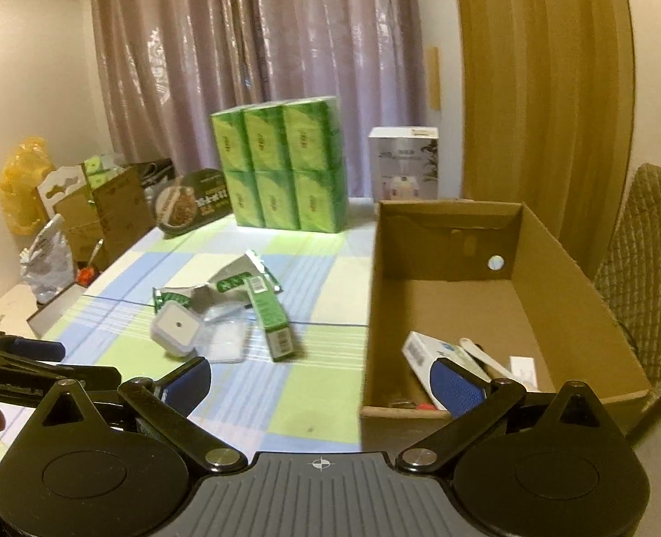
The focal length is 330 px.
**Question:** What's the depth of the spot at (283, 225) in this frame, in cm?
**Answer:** 69.3 cm, roughly.

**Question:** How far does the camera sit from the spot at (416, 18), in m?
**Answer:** It's 1.170 m away.

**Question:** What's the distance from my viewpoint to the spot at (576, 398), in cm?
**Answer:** Maybe 6.5 cm.

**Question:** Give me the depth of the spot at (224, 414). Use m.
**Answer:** The spot at (224, 414) sits about 0.323 m away.

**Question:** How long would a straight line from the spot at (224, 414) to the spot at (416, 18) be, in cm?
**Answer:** 161.9 cm

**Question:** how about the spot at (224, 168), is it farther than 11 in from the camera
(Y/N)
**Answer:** Y.

